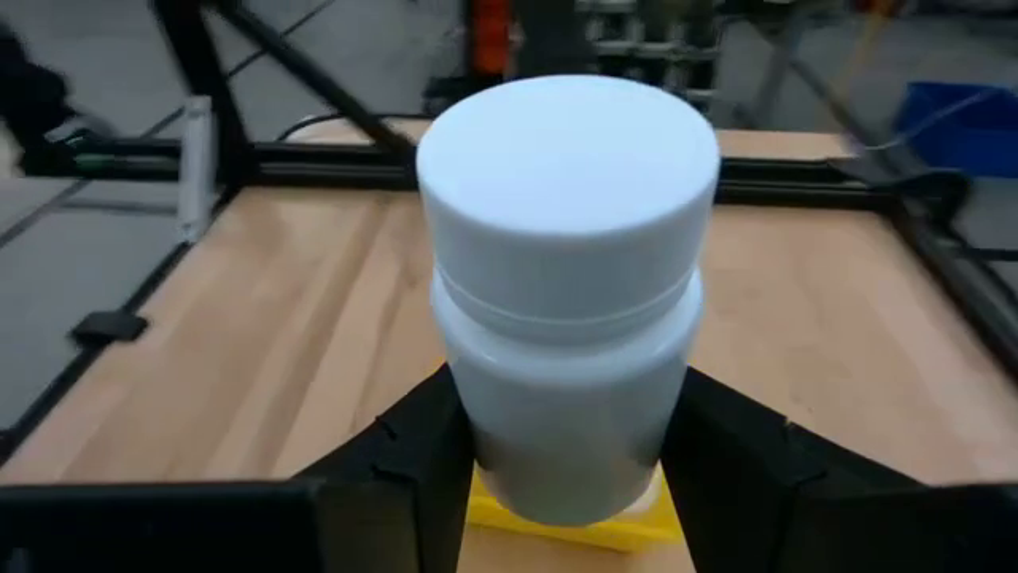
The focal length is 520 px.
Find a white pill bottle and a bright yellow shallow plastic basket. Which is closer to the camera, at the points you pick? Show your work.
White pill bottle: pixel (570, 159), depth ≈ 6.0 cm
Bright yellow shallow plastic basket: pixel (644, 526), depth ≈ 26.5 cm
Comparison: 6.0 < 26.5
Closer: white pill bottle
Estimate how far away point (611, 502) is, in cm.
9.1
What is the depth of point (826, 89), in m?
2.792
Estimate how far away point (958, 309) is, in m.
0.445
